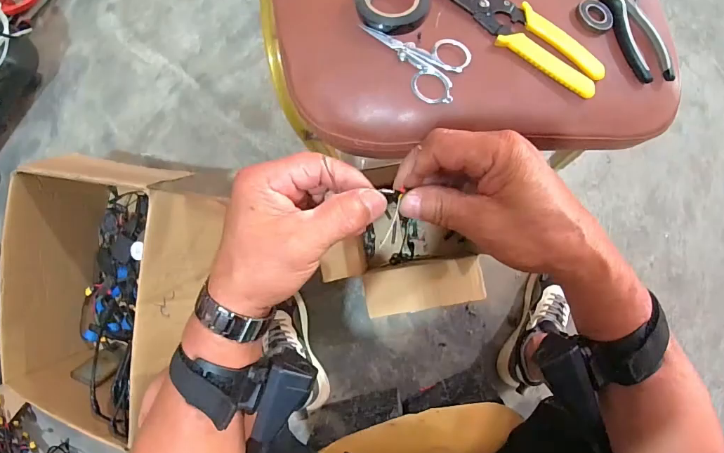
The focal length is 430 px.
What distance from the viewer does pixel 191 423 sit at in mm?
260

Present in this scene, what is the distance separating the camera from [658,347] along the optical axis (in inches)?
8.88

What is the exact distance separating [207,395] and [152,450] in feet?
0.239

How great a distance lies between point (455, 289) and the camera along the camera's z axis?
668mm

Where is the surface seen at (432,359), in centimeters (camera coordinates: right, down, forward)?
(13.5, 24.9, 78.6)

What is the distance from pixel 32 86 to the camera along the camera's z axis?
0.852 metres

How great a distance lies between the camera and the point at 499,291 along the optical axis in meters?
0.779

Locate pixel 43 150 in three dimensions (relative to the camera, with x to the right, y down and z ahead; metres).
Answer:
(-0.792, -0.237, 0.868)

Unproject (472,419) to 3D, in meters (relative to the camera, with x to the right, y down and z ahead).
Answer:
(0.143, 0.237, 0.491)

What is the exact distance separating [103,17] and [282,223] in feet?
3.318

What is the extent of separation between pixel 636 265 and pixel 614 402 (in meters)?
0.628

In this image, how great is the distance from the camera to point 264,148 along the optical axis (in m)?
0.810

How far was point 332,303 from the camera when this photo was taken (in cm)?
80.0

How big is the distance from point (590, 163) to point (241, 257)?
2.401ft

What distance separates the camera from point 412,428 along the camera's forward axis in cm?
51.0

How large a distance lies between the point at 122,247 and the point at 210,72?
1.312 ft

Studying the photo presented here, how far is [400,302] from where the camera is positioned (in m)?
0.675
